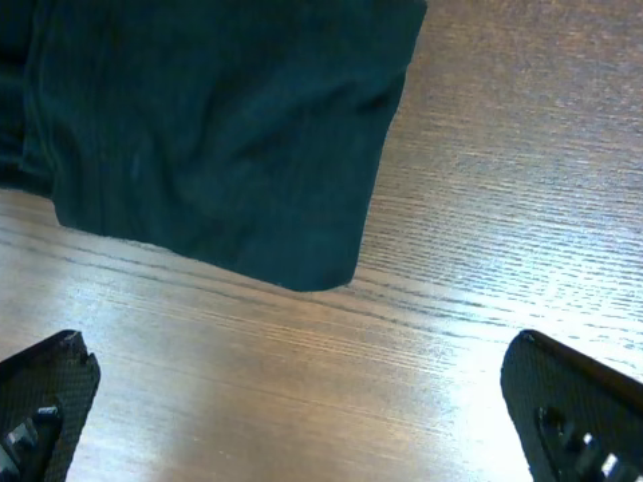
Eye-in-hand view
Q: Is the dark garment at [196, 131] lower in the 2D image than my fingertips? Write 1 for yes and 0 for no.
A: 0
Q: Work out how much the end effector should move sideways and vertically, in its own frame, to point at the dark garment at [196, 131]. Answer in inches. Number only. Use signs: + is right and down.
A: -1.7, -1.4
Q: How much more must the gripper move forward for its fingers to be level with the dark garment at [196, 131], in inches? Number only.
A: 4.4
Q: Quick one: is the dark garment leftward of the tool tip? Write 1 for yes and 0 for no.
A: 1
